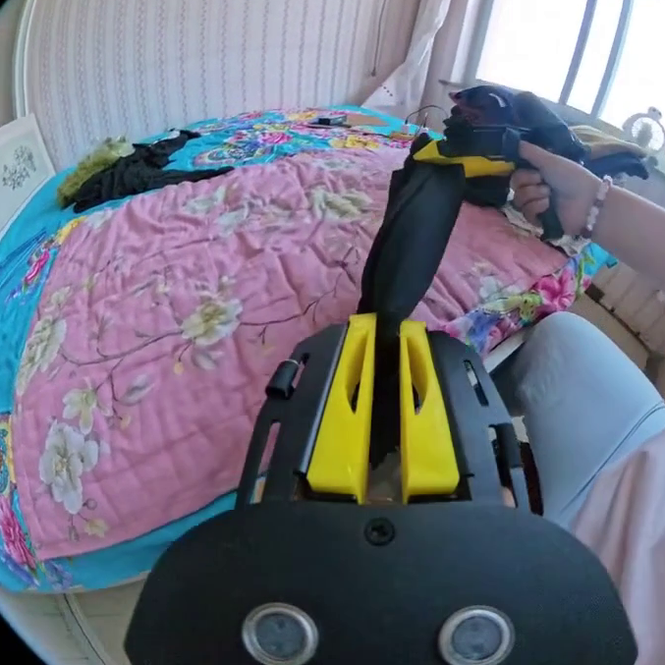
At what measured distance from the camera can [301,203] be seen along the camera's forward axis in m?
0.740

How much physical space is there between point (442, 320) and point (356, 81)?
2648 mm

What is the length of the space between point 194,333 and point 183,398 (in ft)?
0.384

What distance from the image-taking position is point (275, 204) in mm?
737

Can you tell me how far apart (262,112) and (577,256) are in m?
2.293

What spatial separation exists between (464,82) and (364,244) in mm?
2535

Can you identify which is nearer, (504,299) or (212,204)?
(504,299)

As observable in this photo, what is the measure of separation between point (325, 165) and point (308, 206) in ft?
1.056

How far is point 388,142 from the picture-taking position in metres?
1.243

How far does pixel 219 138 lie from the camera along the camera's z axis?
128.2 centimetres

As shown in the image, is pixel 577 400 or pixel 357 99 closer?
pixel 577 400

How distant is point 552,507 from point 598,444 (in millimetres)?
108

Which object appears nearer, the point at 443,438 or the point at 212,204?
the point at 443,438

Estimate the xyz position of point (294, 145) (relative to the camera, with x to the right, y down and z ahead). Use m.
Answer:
(-0.218, -0.862, 1.128)

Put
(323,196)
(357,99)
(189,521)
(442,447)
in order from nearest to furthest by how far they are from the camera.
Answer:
(442,447) → (189,521) → (323,196) → (357,99)

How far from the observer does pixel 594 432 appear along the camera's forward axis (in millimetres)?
253

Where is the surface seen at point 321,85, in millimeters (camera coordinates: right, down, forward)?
(-212, -2096, 1818)

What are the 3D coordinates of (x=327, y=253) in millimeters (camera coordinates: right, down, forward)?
(-14, -169, 588)

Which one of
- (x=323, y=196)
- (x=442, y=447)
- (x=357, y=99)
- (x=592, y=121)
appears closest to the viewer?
(x=442, y=447)

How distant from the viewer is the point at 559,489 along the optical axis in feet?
0.837

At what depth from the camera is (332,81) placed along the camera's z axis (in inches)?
71.37

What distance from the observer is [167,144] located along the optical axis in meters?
1.134

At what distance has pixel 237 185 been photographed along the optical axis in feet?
2.595
